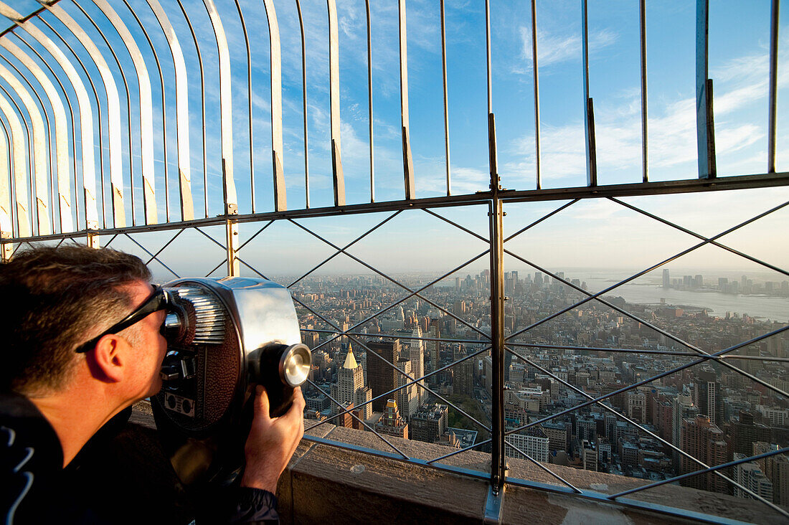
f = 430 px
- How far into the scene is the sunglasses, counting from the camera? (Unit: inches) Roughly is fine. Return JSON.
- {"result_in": 19}
